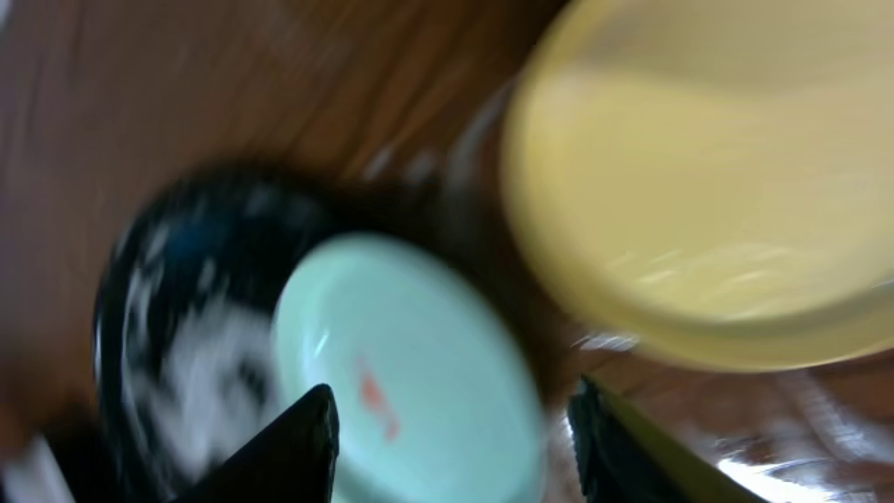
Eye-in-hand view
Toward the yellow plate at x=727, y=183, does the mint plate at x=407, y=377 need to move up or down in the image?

up

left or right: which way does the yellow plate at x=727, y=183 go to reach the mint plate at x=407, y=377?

left

